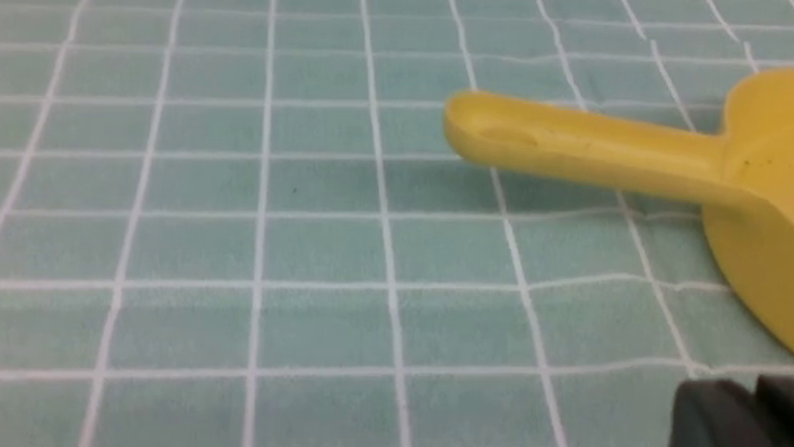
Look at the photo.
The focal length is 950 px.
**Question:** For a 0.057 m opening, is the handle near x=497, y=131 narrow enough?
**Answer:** yes

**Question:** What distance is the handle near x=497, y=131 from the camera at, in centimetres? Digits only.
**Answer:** 35.0

